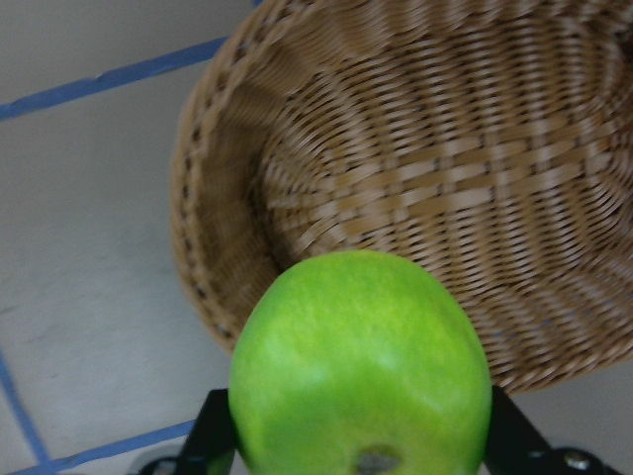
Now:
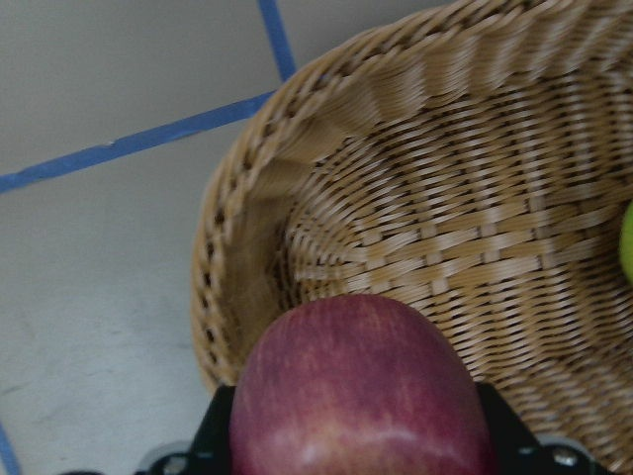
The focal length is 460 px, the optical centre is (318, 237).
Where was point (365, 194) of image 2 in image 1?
[333, 127]
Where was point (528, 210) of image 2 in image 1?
[483, 144]
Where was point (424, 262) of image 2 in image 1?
[387, 192]
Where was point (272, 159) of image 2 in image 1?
[244, 82]
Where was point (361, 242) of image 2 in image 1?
[329, 172]
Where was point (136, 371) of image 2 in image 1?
[123, 294]
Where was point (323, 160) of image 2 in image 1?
[295, 94]
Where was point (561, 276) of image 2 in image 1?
[512, 207]
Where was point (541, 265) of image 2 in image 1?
[494, 197]
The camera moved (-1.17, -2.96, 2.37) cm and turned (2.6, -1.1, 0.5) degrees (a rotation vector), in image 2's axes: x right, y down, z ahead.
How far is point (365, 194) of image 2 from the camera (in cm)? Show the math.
In image 1: (333, 127)
Lens distortion: small
With the camera's turn undone = (333, 127) rotated by (-2.6, 1.1, -0.5) degrees = (341, 149)
Disparity in y = 149 - 194 = -45 px
Pixels from centre = 149 - 237 = -88 px
Depth = (focal length · move down - pixels from centre · move ahead) / disparity = (460 · (-2.96) - (-88) · 2.37) / (-45) = (-1361.6 - (-208.56)) / (-45) = -1153.04 / (-45) = 25.6 cm
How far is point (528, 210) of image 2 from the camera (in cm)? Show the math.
In image 1: (483, 144)
Lens distortion: small
With the camera's turn undone = (483, 144) rotated by (-2.6, 1.1, -0.5) degrees = (491, 164)
Disparity in y = 164 - 210 = -46 px
Pixels from centre = 164 - 237 = -73 px
Depth = (focal length · move down - pixels from centre · move ahead) / disparity = (460 · (-2.96) - (-73) · 2.37) / (-46) = (-1361.6 - (-173.01)) / (-46) = -1188.59 / (-46) = 25.8 cm
